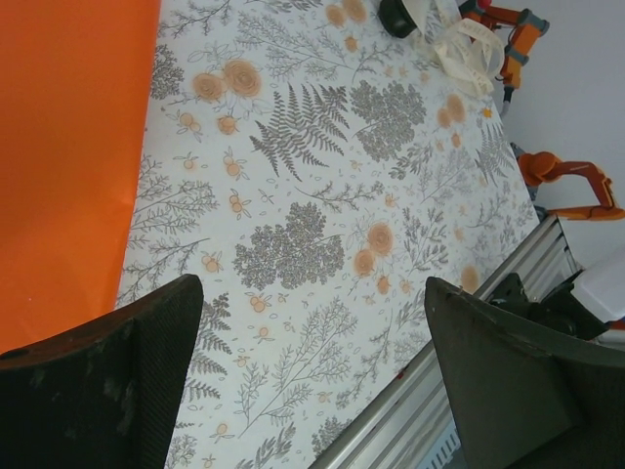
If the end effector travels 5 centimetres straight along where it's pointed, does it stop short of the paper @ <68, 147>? Yes.
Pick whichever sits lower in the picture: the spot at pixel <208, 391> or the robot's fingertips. The spot at pixel <208, 391>.
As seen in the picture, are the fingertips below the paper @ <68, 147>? Yes.
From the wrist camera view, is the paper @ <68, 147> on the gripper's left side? Yes.
